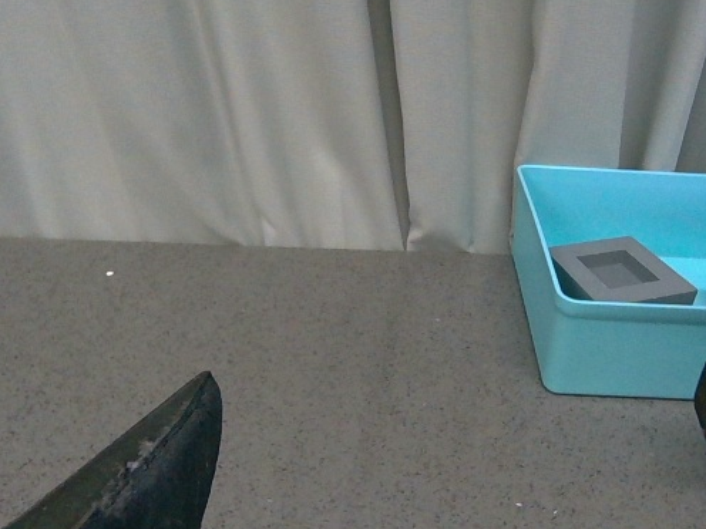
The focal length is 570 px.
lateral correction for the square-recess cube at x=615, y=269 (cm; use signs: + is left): -17.7
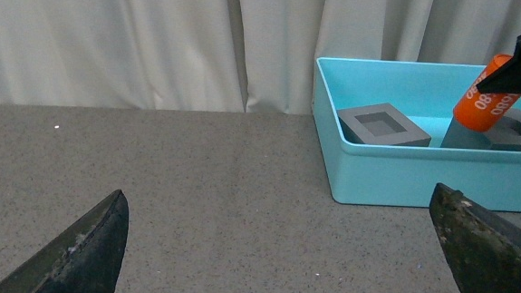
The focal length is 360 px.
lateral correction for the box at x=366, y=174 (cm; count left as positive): -13.9
